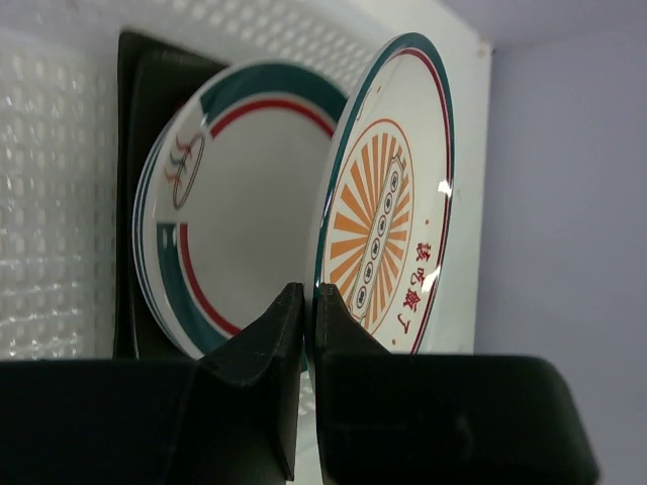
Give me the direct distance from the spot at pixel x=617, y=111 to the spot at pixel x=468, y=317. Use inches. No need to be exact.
16
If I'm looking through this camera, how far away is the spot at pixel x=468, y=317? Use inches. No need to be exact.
27
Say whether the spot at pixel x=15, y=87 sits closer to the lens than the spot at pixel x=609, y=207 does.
yes
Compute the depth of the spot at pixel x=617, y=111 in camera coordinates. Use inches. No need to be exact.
24
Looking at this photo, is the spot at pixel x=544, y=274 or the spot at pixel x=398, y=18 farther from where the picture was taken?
spot at pixel x=544, y=274
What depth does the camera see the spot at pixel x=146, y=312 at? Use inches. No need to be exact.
8
